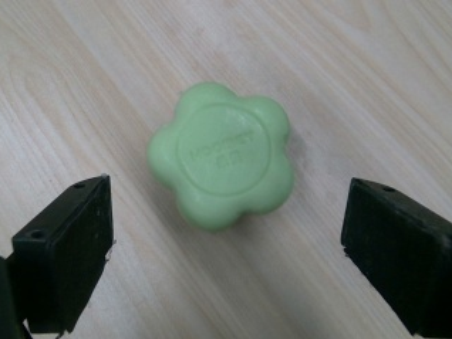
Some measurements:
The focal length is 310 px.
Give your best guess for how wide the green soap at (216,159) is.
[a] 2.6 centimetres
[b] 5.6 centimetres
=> [b]
